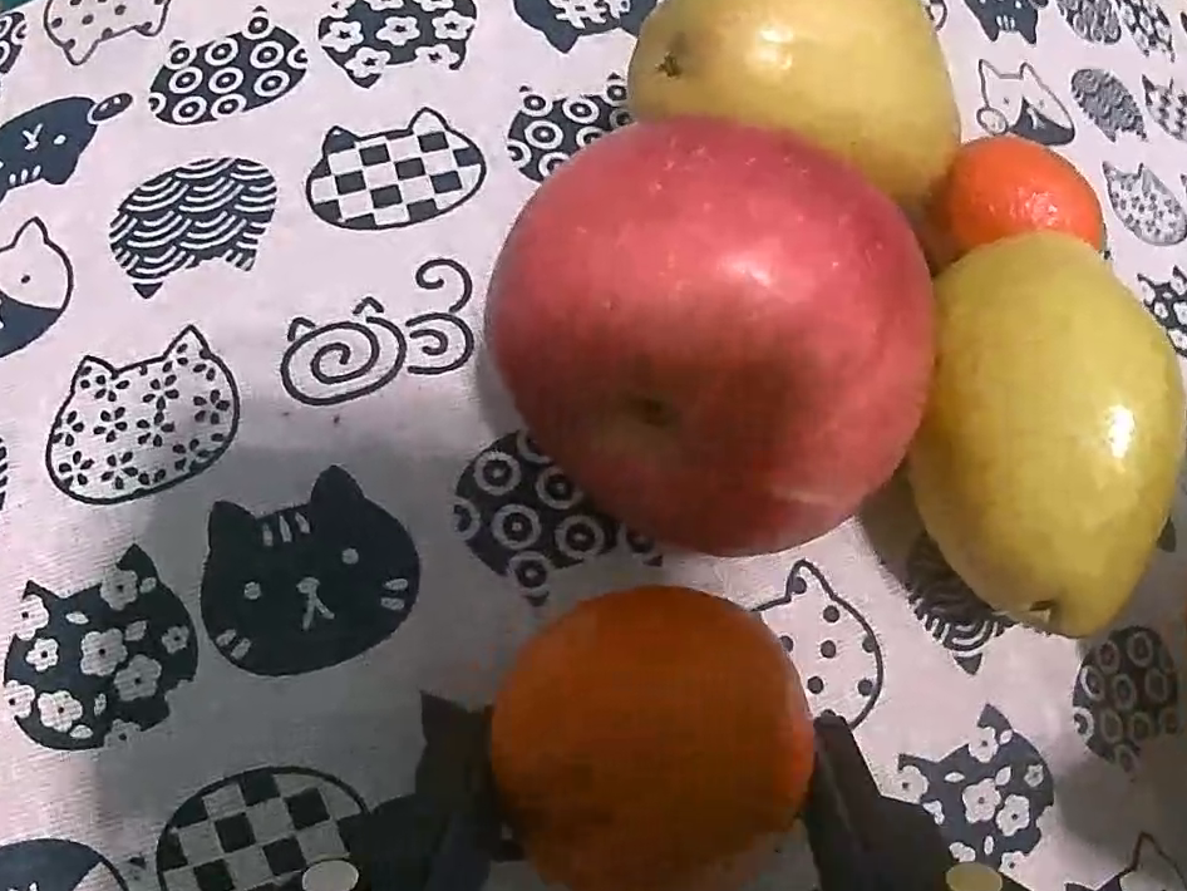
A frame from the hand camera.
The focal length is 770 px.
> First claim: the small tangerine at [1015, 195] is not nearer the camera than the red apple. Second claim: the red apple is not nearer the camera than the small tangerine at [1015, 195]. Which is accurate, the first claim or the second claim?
the first claim
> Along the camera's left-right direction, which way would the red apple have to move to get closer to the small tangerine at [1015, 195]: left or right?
right
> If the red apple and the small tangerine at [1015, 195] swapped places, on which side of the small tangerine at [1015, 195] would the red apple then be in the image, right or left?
right
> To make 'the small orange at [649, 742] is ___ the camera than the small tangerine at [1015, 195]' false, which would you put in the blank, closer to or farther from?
farther from
